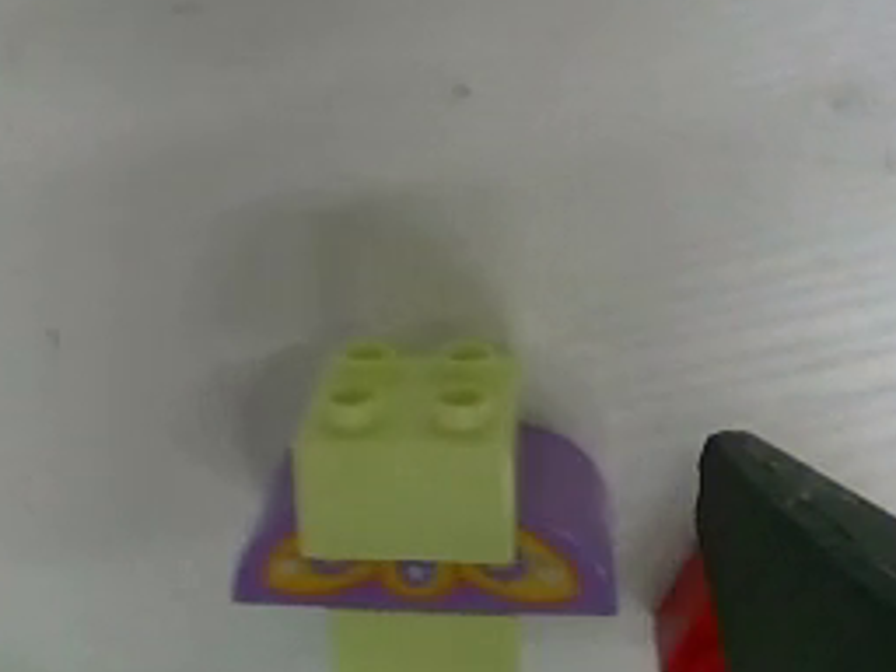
Width of the yellow-green lego located at 404,453 please. (in centimeters) Leave out the unit. -> 3.1
Say the depth of the yellow-green lego located at 404,453. (in centimeters) Leave out the unit. -> 19.7
Along the viewing direction, how far away is the red lego located at 694,663 in centimeters? Leave out the unit. -> 24.1
